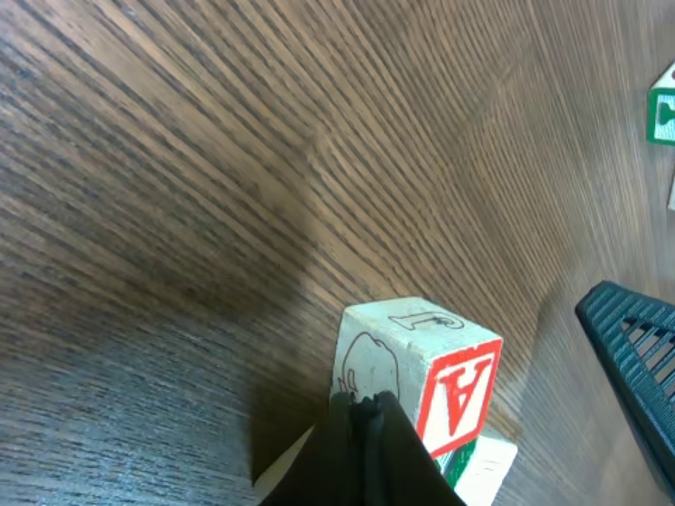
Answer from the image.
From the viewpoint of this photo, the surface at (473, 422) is 11.4 cm away.
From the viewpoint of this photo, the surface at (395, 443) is 6.9 cm away.
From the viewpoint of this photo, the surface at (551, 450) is 25.5 cm away.
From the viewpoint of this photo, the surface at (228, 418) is 10.5 cm away.
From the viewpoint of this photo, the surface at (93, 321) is 8.1 cm away.
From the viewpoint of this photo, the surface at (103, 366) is 8.4 cm away.
